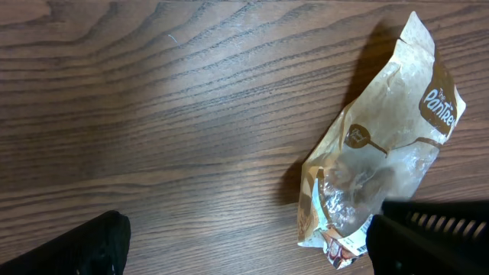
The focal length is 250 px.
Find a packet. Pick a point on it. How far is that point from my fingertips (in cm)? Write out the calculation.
Where the fingertips would meet: at (242, 225), depth ≈ 9.5 cm
Packet: at (365, 166), depth ≈ 22.4 cm
Ahead = object depth - fingertip depth = 22.4 - 9.5 = 12.9 cm
Right of the fingertips ≈ 11.0 cm
Down from the fingertips ≈ -0.7 cm
Total distance = sqrt(ahead^2 + right^2 + down^2) = sqrt(12.9^2 + 11.0^2 + (-0.7)^2) = 17.0 cm
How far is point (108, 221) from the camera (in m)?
0.086
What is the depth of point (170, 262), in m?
0.221
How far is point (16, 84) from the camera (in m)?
0.159
